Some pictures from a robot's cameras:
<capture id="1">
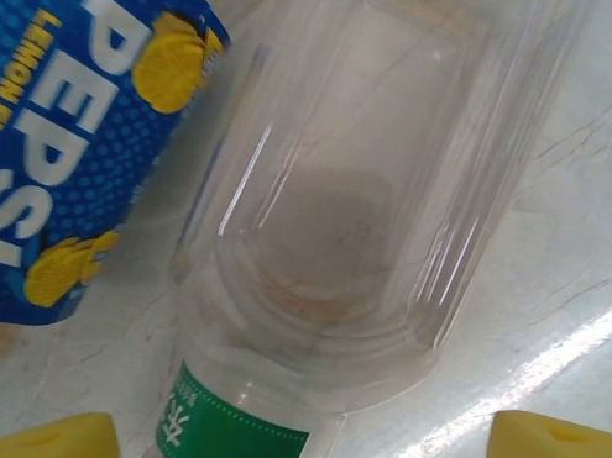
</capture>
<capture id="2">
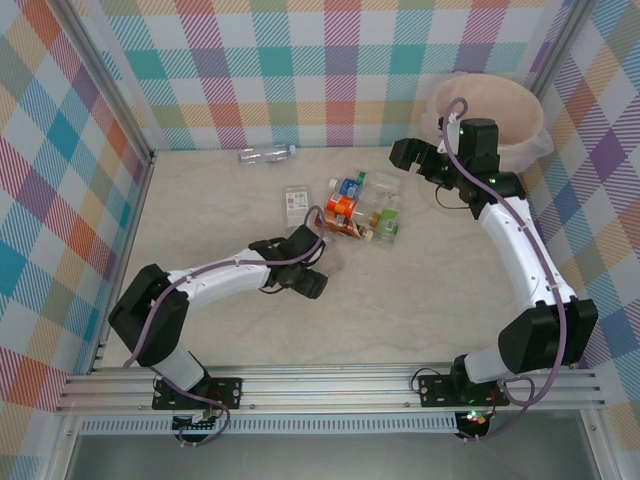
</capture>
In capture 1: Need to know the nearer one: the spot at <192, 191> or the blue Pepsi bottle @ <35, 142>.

The blue Pepsi bottle @ <35, 142>.

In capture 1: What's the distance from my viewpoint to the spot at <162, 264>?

14.3 centimeters.

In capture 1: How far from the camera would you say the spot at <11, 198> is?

8.8 centimeters.

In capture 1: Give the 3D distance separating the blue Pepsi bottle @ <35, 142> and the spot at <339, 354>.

9.6 centimeters.

